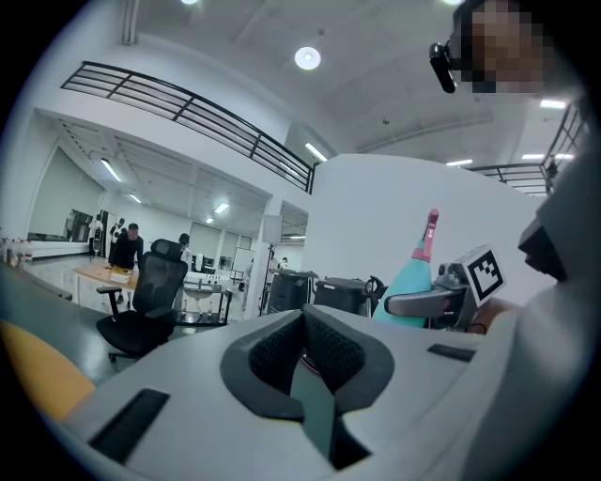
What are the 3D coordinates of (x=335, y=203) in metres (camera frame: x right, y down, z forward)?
(0.640, -0.625, 2.569)

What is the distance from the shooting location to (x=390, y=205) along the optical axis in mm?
1875

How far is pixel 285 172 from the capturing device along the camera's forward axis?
9.118 ft

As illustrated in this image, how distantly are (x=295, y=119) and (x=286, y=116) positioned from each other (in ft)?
0.77

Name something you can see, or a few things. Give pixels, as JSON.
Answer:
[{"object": "spray bottle", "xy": [412, 283]}]

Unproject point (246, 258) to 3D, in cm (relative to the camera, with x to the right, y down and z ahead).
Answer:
(-190.0, 76.4, 469.5)

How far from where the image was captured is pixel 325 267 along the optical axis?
2.39 meters

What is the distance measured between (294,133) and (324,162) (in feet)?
5.83

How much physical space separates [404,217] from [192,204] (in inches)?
205.40

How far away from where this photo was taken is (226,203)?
9.812 feet

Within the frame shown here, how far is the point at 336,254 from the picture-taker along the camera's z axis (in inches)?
90.87

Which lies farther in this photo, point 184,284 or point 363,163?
point 363,163

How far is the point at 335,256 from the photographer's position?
230.3cm

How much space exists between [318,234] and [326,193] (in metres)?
0.85

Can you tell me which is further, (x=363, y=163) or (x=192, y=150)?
(x=363, y=163)

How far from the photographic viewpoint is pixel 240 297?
369.0 centimetres

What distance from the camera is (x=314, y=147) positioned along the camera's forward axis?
4.35 m

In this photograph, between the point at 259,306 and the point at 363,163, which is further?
the point at 363,163
